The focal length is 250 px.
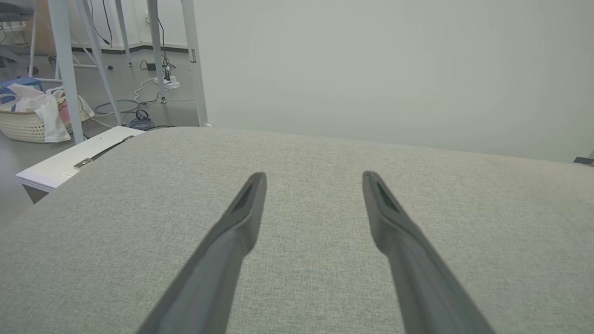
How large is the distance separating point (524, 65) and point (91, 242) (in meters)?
0.892

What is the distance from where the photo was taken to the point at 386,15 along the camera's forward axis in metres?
0.540

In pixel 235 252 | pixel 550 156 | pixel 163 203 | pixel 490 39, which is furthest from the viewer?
pixel 550 156

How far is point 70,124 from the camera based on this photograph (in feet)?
3.544

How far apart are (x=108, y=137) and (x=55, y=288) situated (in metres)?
0.760

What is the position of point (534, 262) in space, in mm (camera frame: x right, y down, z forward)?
(258, 104, 247)

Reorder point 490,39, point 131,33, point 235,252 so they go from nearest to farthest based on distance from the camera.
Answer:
point 235,252 → point 490,39 → point 131,33

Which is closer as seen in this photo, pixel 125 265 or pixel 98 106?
pixel 125 265

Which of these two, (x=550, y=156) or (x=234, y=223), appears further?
(x=550, y=156)

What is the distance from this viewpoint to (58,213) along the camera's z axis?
0.281 meters

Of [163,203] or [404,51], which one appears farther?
[404,51]

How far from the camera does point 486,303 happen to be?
0.694ft

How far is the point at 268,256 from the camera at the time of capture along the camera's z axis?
0.241 meters

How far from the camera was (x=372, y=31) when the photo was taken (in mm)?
562

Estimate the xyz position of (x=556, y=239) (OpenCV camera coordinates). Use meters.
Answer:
(0.318, 0.089, 0.276)

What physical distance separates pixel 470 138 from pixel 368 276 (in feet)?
2.148

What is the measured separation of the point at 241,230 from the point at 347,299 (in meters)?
0.176

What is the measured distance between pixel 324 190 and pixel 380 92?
434mm

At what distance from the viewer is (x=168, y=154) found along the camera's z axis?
15.42 inches

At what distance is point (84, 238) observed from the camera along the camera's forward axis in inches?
9.80

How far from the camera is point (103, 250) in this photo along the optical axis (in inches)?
9.39

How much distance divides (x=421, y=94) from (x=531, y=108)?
0.304 metres

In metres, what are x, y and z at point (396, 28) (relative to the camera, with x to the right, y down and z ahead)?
(0.234, -0.325, 0.553)
